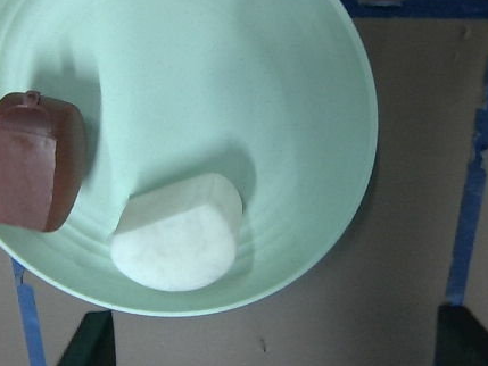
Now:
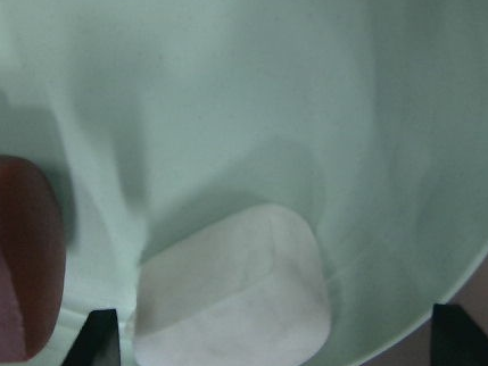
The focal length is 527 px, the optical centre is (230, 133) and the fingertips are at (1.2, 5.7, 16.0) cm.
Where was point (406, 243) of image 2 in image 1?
[300, 224]
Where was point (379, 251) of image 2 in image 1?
[283, 228]
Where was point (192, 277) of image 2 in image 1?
[157, 206]
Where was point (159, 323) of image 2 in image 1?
[131, 227]
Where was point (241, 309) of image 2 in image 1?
[182, 225]
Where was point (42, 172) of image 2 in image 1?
[84, 122]
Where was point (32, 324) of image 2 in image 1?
[55, 207]
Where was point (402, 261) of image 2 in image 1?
[296, 236]
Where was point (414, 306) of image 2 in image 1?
[298, 264]
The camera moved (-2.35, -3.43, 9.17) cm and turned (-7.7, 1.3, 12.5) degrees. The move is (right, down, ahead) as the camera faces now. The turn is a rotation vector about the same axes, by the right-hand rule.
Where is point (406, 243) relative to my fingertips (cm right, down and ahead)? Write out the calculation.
Same point in image 1: (300, 224)
Lens distortion: small
With the camera's turn undone = (300, 224) rotated by (7.7, -1.3, -12.5) degrees = (297, 137)
Shift in x = 297 − 406 = -109 px
Pixels from centre = 297 − 230 = 67 px
Depth = (focal length × move right − pixels from centre × move ahead) ÷ shift = (527 × (-2.35) − 67 × 9.17) ÷ (-109) = (-1238.45 − 614.39) ÷ (-109) = -1852.84 ÷ (-109) = 17.0 cm
Right of the camera = (x − centre x) × depth ÷ focal length = (406 − 230) × 17.0 ÷ 527 = 5.7 cm
Down from the camera = (y − centre y) × depth ÷ focal length = (243 − 133) × 17.0 ÷ 527 = 3.5 cm
Offset = (right, down, depth) − fingertips = (5.7, 3.5, 17.0) − (1.2, 5.7, 16.0) = (4.5, -2.2, 1.0) cm
Between the fingers? no
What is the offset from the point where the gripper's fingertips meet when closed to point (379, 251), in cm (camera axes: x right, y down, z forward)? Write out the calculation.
Same point in image 1: (283, 228)
Lens distortion: small
With the camera's turn undone = (283, 228) rotated by (7.7, -1.3, -12.5) degrees = (282, 144)
Shift in y = 144 − 251 = -107 px
Pixels from centre = 144 − 133 = 11 px
Depth = (focal length × move down − pixels from centre × move ahead) ÷ shift = (527 × (-3.43) − 11 × 9.17) ÷ (-107) = (-1807.61 − 100.87) ÷ (-107) = -1908.48 ÷ (-107) = 17.8 cm
Right of the camera = (x − centre x) × depth ÷ focal length = (379 − 230) × 17.8 ÷ 527 = 5.0 cm
Down from the camera = (y − centre y) × depth ÷ focal length = (251 − 133) × 17.8 ÷ 527 = 4.0 cm
Offset = (right, down, depth) − fingertips = (5.0, 4.0, 17.8) − (1.2, 5.7, 16.0) = (3.8, -1.7, 1.8) cm
Between the fingers? no
